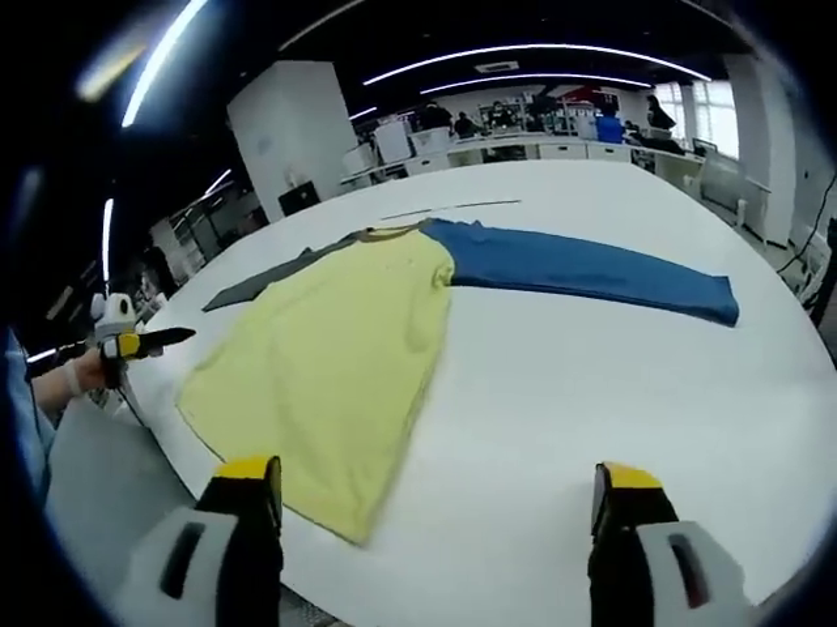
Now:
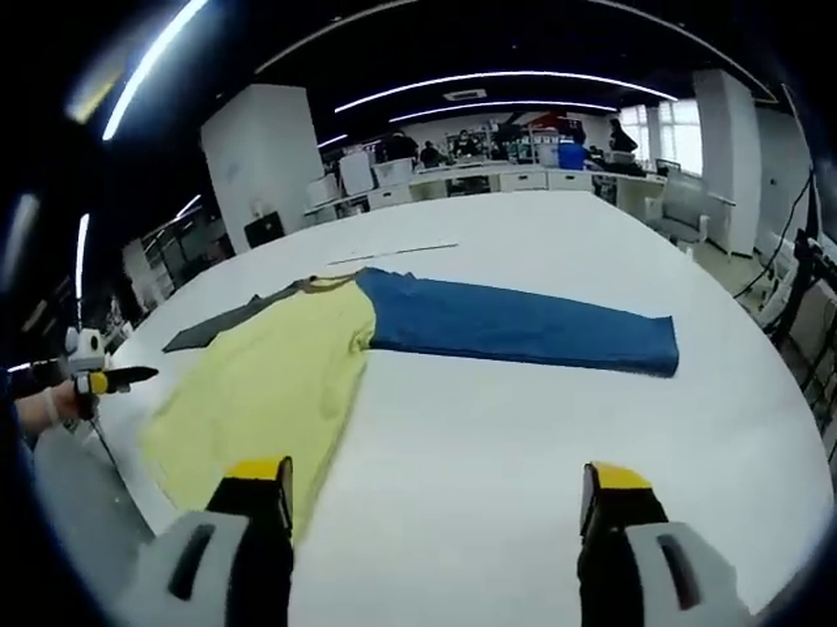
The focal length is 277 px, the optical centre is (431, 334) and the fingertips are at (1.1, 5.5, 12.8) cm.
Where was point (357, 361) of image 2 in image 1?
[442, 296]
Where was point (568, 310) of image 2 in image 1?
[634, 260]
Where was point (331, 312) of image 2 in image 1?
[398, 258]
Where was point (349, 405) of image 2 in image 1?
[441, 336]
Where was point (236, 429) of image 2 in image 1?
[299, 372]
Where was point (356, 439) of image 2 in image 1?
[453, 370]
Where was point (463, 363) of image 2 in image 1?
[551, 299]
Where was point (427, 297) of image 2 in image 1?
[498, 243]
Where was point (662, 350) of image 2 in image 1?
[723, 302]
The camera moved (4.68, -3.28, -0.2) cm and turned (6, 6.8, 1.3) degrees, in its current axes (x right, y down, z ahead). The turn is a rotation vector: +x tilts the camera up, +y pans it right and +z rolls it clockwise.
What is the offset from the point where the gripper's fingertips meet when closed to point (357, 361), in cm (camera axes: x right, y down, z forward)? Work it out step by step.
In image 1: (442, 296)
Lens distortion: small
Without the rotation = (442, 296) rotated by (-6, -6.8, -1.3) degrees = (409, 325)
Parallax in x = 409 - 357 = 52 px
Pixels from centre = 409 - 431 = -22 px
Depth = (focal length × move right - pixels from centre × move ahead) / parallax = (277 × 4.68 - (-22) × (-0.2)) / 52 = (1296.36 - 4.4) / 52 = 1291.96 / 52 = 24.8 cm
Right of the camera ≈ -6.8 cm
Down from the camera ≈ 2.5 cm
Offset = (right, down, depth) - fingertips = (-6.8, 2.5, 24.8) - (1.1, 5.5, 12.8) = (-7.9, -3.0, 12.0) cm
Between the fingers? no
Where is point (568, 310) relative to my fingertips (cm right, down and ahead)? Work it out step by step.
In image 1: (634, 260)
Lens distortion: too large to triangulate
Depth by eye ≈ 26.0 cm
Right of the camera ≈ 14.0 cm
Down from the camera ≈ -2.5 cm
Offset = (right, down, depth) - fingertips = (14.0, -2.5, 26.0) - (1.1, 5.5, 12.8) = (12.9, -8.0, 13.2) cm
Between the fingers? no
